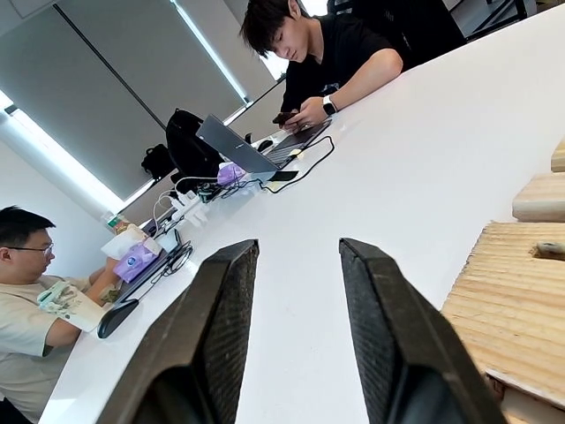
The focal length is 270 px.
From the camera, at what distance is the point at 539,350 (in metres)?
0.119

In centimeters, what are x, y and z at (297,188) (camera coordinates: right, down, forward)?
(1.4, -8.8, 57.4)

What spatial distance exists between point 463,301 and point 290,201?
41.2 centimetres

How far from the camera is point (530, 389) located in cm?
11.1

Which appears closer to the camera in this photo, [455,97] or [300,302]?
[300,302]

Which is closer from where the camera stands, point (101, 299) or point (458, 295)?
point (458, 295)

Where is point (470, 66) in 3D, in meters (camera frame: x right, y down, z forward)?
(0.326, -0.296, 0.485)

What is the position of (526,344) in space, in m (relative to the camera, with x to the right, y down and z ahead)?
(0.109, 0.054, 0.123)

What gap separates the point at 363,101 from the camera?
2.586ft

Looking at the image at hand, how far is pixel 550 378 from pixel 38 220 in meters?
1.289

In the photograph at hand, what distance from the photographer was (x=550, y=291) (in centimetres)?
13.4

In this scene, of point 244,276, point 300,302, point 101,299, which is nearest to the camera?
point 244,276

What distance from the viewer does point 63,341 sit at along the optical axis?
0.773m

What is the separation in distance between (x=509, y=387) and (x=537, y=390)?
0.015 m

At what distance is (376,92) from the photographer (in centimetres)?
77.2

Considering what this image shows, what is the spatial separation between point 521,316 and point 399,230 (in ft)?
0.496

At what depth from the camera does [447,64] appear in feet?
1.885

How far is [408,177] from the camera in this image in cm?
34.2

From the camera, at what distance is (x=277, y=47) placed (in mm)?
907

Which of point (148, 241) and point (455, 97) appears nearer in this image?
point (455, 97)

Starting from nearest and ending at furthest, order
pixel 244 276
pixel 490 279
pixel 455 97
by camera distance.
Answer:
pixel 244 276, pixel 490 279, pixel 455 97

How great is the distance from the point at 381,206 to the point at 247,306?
0.919 feet

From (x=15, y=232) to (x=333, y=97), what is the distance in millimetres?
1120
